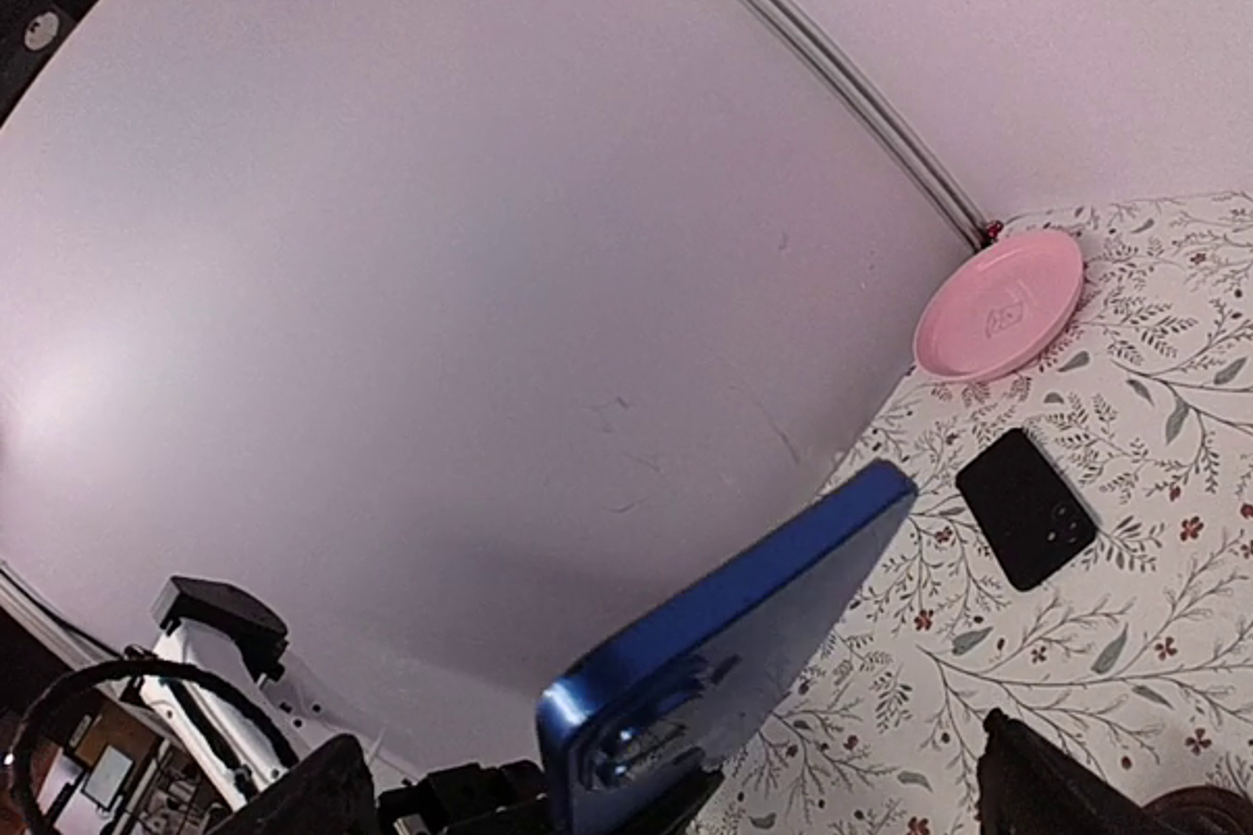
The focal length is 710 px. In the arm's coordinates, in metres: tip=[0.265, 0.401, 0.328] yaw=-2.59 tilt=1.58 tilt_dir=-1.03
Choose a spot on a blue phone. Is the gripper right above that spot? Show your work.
Blue phone: pixel (722, 649)
Spot straight below the gripper: (677, 777)
Offset right in the image ≈ 0.019 m
Offset up in the image ≈ 0.007 m
Image right, in the arm's axes = (cos(yaw), sin(yaw)) = (cos(-2.59), sin(-2.59)) = (-0.852, -0.524)
Image up, in the arm's axes = (-sin(yaw), cos(yaw)) = (0.524, -0.852)
Move = offset right × image right + offset up × image up = 0.019 × (-0.852, -0.524) + 0.007 × (0.524, -0.852) = (-0.013, -0.016) m
Target = tip + move = (0.265, 0.401) + (-0.013, -0.016) = (0.252, 0.385) m
Length of the move = √((-0.013)² + (-0.016)²) = 0.021 m
Lined up (within 0.02 m)? 0.021 ≥ 0.02, so no
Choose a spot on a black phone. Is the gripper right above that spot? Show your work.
Black phone: pixel (1035, 524)
Spot straight below the gripper: (677, 777)
Offset right in the image ≈ 0.055 m
Offset up in the image ≈ 0.313 m
Image right, in the arm's axes = (cos(yaw), sin(yaw)) = (cos(-2.59), sin(-2.59)) = (-0.852, -0.524)
Image up, in the arm's axes = (-sin(yaw), cos(yaw)) = (0.524, -0.852)
Move = offset right × image right + offset up × image up = 0.055 × (-0.852, -0.524) + 0.313 × (0.524, -0.852) = (0.117, -0.295) m
Target = tip + move = (0.265, 0.401) + (0.117, -0.295) = (0.382, 0.106) m
Length of the move = √(0.117² + (-0.295)²) = 0.317 m
Lined up (within 0.02 m)? 0.317 ≥ 0.02, so no
